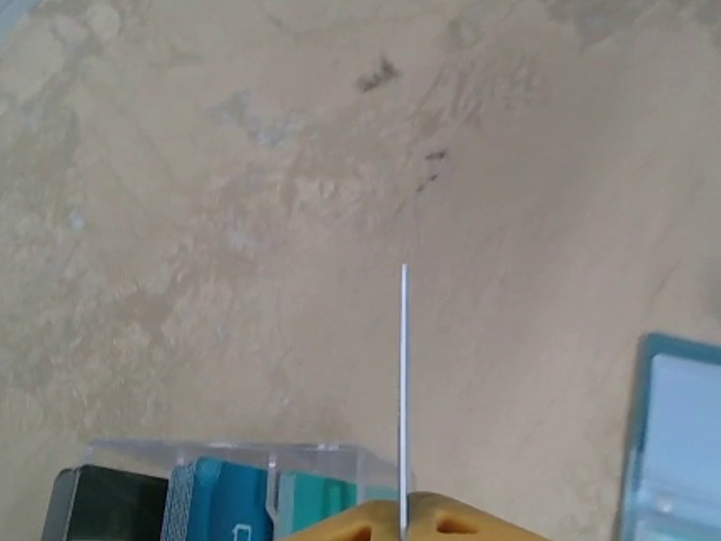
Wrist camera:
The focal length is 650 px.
Input: Estimate the distance between the camera and the spot at column 554, row 242. Give it in centimetres.
Output: 33.6cm
Input: which one closer to camera, the spot at column 414, row 429 or the spot at column 383, row 505?
Output: the spot at column 383, row 505
Input: What's the depth to the spot at column 524, row 142? Give it in centimetres.
Output: 37.2cm
Input: Is the spot at column 376, row 254 more distant from the camera than 70cm? (yes/no)
Output: no
Input: When you look at this photo, can you tell me which of the two, the spot at column 216, row 500 or the spot at column 661, row 416, is positioned farther away from the camera that took it?
Output: the spot at column 661, row 416
Input: How far is it from the spot at column 661, row 416 over to the spot at column 414, row 429? Give it in centimetres.
Output: 10.9cm
